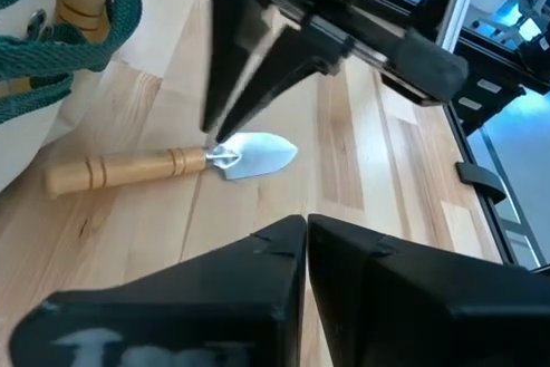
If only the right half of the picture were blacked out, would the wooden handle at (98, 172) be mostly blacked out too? No
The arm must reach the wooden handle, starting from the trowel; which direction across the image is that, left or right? Left
